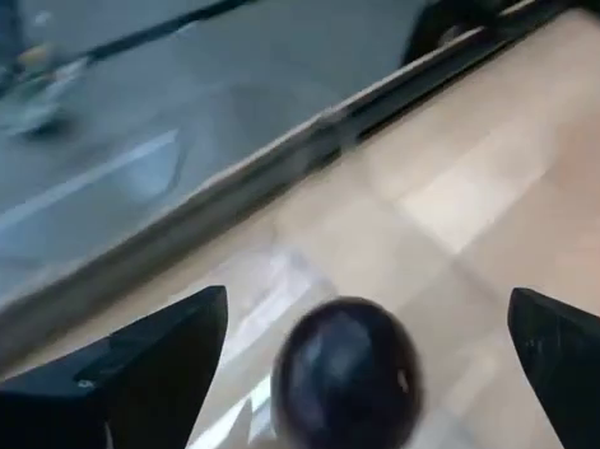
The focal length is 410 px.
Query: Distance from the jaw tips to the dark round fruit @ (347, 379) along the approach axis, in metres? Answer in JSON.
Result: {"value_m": 0.026}
